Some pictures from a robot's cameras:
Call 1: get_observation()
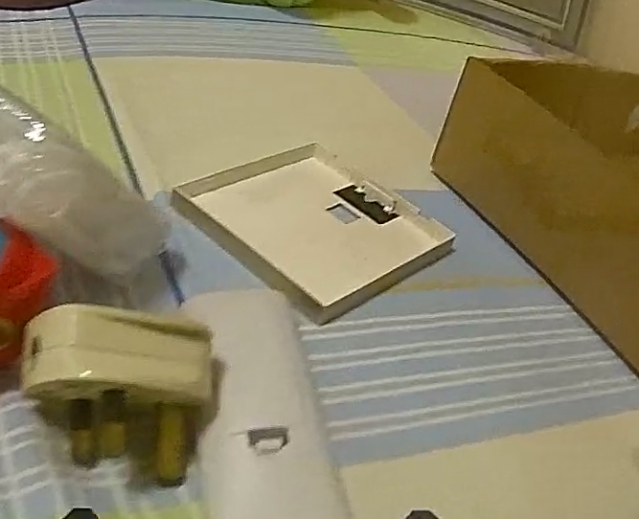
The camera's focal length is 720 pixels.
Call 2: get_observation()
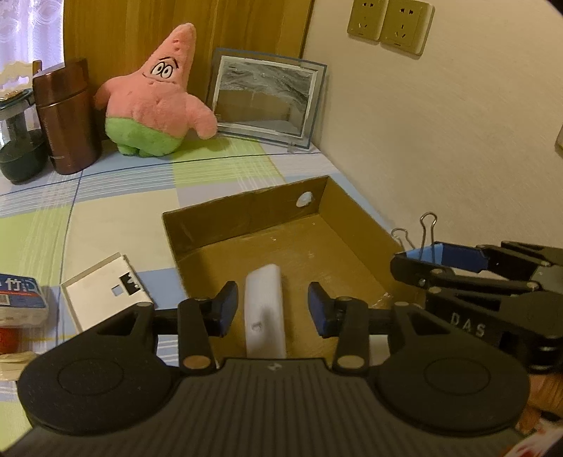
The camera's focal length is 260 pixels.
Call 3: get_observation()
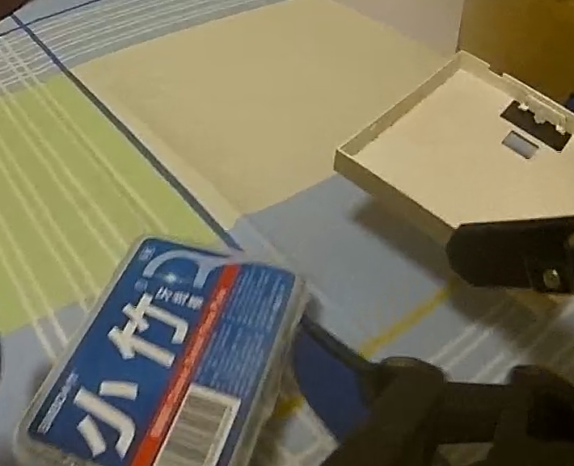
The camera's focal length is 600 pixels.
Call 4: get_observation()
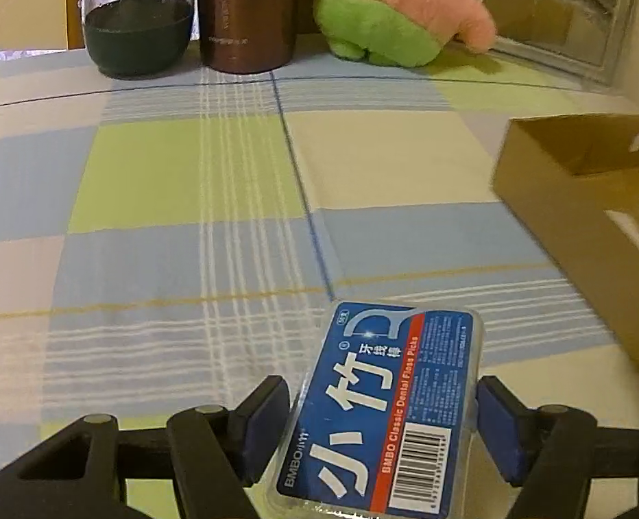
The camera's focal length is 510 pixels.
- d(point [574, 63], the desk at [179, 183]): 50.4 centimetres
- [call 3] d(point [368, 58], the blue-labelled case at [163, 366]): 21.9 centimetres
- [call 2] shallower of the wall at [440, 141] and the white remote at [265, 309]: the white remote
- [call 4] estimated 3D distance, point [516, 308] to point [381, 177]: 15.0 centimetres
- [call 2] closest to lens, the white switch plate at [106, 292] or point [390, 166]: the white switch plate at [106, 292]
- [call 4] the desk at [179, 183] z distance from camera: 37.5 centimetres
